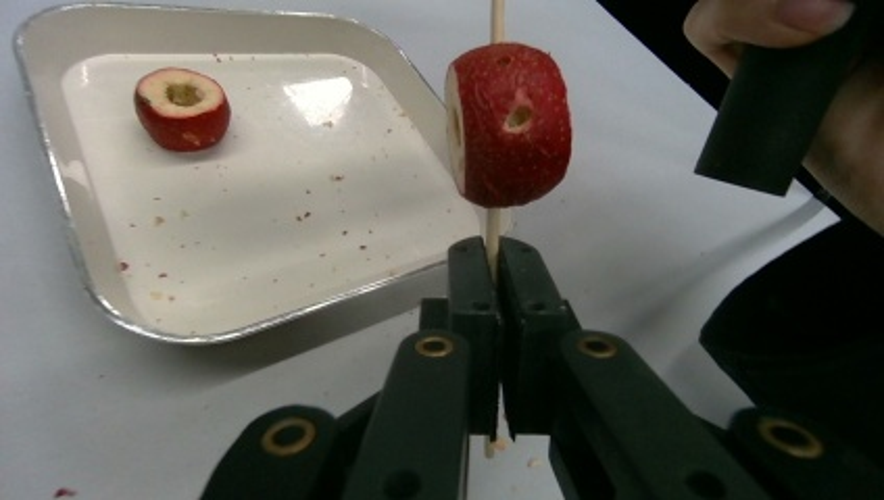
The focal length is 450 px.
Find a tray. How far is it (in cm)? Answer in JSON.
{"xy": [234, 234], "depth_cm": 15.4}
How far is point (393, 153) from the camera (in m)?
0.21
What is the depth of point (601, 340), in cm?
6.3
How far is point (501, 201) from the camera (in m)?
0.08
